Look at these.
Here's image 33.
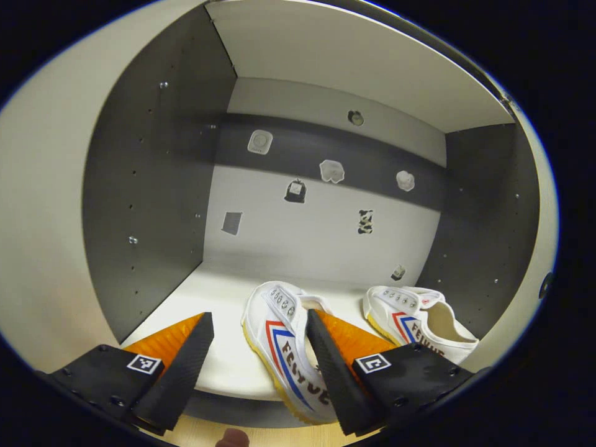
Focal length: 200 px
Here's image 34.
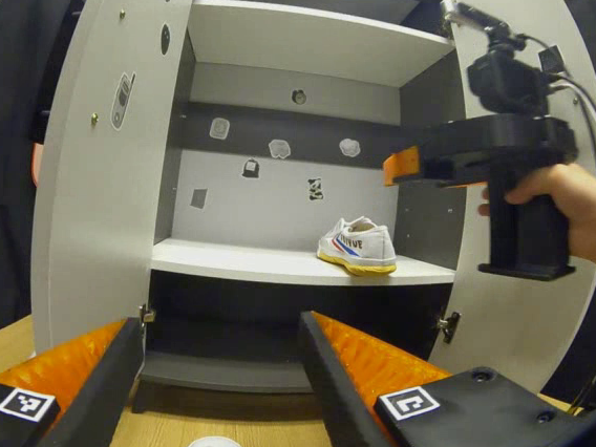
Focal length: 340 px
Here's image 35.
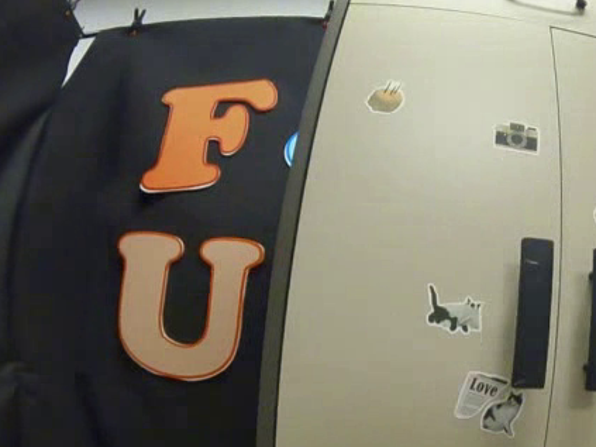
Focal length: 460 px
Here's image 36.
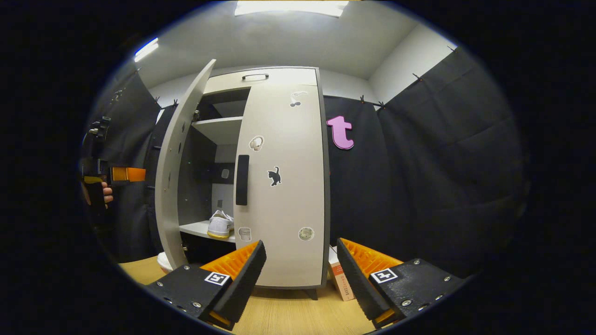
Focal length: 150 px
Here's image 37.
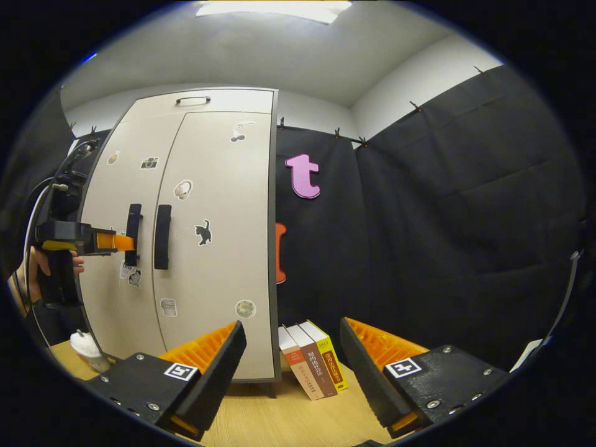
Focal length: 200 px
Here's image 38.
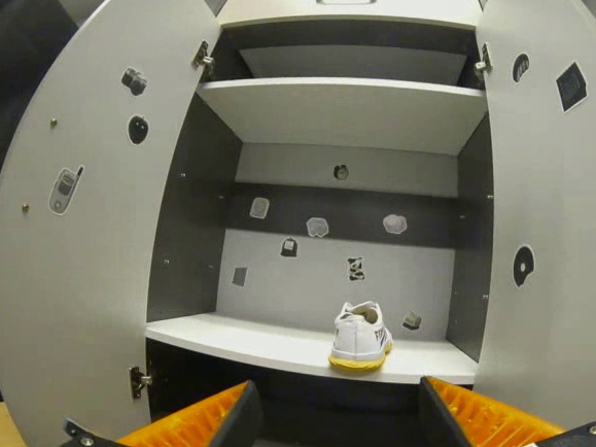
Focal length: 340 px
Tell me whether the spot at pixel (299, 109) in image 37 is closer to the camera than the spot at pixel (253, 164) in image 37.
no
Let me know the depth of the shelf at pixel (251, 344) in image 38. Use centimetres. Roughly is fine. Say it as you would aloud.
forty-six centimetres
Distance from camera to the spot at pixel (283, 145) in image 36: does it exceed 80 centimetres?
no
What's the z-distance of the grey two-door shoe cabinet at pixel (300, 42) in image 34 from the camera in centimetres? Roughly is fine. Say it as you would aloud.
fifty-two centimetres
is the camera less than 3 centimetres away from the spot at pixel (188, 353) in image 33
no
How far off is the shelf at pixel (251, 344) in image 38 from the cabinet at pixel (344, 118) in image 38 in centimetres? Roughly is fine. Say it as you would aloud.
forty-seven centimetres
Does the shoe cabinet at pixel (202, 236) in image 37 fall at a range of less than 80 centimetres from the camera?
yes
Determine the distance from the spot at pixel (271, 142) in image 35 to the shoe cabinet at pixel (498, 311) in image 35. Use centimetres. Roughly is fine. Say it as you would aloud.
seventy-one centimetres
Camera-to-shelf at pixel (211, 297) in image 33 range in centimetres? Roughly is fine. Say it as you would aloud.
twenty-five centimetres
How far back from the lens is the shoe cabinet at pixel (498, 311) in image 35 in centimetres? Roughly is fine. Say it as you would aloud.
forty centimetres
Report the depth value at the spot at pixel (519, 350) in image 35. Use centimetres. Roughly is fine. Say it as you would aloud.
thirty-seven centimetres
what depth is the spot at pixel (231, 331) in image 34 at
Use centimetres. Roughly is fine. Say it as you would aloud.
fifty-nine centimetres
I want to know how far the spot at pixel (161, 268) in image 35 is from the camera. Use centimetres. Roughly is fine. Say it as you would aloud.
ninety-two centimetres
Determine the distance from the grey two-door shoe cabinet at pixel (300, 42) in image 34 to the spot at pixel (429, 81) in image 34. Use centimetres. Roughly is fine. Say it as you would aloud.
twenty-seven centimetres
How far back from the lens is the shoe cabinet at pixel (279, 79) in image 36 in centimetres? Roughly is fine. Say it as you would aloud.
forty-nine centimetres
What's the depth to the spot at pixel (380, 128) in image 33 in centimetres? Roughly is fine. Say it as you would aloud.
thirty-five centimetres
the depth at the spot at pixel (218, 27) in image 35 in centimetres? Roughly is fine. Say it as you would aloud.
one hundred nineteen centimetres
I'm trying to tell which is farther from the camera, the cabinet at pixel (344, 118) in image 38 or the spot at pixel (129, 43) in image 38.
the cabinet at pixel (344, 118) in image 38
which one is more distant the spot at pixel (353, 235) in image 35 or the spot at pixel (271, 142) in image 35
the spot at pixel (271, 142) in image 35
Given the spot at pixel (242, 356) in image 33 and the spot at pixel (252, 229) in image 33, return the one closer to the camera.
the spot at pixel (242, 356) in image 33
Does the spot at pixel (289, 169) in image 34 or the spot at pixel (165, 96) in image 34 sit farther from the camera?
the spot at pixel (289, 169) in image 34
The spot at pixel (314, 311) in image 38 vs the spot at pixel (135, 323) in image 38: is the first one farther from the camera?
yes
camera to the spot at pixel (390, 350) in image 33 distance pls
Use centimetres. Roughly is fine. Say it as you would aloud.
seven centimetres
